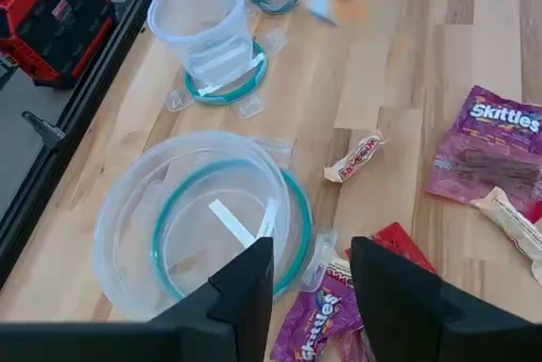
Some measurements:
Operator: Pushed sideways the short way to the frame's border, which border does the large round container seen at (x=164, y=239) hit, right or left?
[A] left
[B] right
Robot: A
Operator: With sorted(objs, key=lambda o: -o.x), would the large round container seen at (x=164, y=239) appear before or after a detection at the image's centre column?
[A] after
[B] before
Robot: A
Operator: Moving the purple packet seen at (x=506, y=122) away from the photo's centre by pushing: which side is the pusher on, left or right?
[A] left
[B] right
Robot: A
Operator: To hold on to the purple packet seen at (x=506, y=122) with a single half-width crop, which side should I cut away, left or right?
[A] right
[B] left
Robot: B
